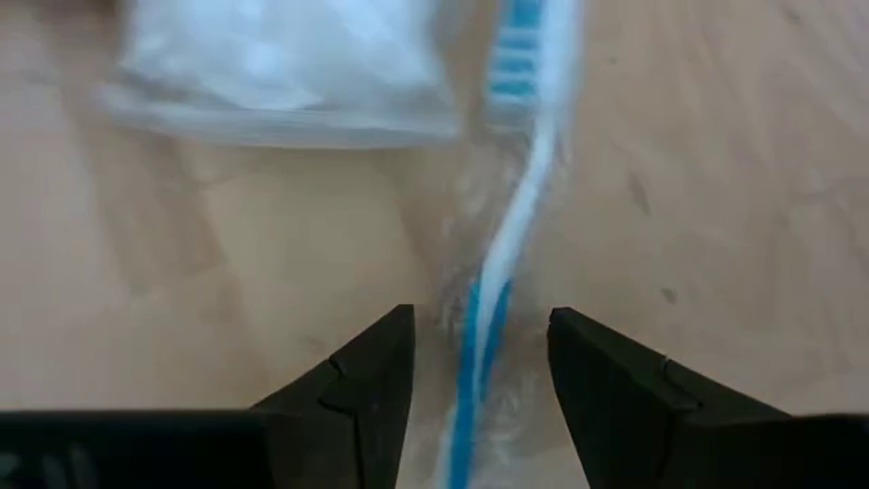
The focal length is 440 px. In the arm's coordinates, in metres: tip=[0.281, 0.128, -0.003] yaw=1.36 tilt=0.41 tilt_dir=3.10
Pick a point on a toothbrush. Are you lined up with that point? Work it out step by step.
Toothbrush: pixel (535, 65)
Spot straight below the gripper: (478, 318)
Gap right in the picture ≈ 0.015 m
Gap up in the picture ≈ 0.067 m
Picture right, in the arm's axes = (cos(yaw), sin(yaw)) = (cos(1.36), sin(1.36)) = (0.209, 0.978)
Picture up, in the arm's axes = (-sin(yaw), cos(yaw)) = (-0.978, 0.209)
Move = gap right × picture right + gap up × picture up = 0.015 × (0.209, 0.978) + 0.067 × (-0.978, 0.209) = (-0.062, 0.029) m
New position = tip + move = (0.281, 0.128) + (-0.062, 0.029) = (0.219, 0.157) m
Distance to move = √((-0.062)² + 0.029²) = 0.068 m
Lined up (within 0.02 m)? 0.068 ≥ 0.02, so no
